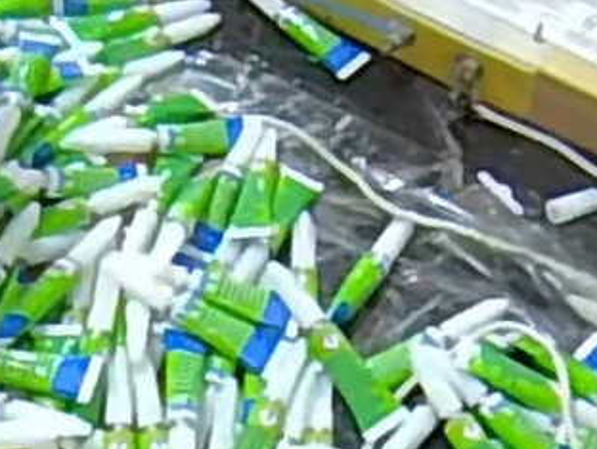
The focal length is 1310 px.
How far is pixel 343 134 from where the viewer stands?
0.629 m

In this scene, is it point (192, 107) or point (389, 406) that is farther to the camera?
point (192, 107)

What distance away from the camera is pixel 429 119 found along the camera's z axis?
2.100 ft

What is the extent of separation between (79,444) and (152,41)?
23.2cm

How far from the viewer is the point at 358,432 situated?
20.98 inches

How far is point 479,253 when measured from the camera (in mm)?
592

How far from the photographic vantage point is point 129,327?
53.1 centimetres

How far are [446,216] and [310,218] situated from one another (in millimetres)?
62

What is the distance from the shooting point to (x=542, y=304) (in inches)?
22.86

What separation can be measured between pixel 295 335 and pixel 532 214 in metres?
0.135

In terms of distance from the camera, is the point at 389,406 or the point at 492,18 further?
the point at 492,18

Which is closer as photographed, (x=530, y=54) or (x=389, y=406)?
(x=389, y=406)

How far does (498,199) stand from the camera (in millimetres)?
607

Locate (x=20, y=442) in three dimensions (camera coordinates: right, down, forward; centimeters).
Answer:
(-10.3, 8.1, 49.0)

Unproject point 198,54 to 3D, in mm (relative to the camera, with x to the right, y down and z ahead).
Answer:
(-50, -85, 654)

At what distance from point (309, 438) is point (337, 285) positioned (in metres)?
0.077

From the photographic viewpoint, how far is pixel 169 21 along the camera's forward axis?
0.663 meters

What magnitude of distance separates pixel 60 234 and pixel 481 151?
20.5 cm

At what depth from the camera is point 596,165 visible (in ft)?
2.033

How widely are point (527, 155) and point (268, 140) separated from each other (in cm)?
12.4

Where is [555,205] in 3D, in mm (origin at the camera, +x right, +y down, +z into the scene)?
(118, -9, 605)
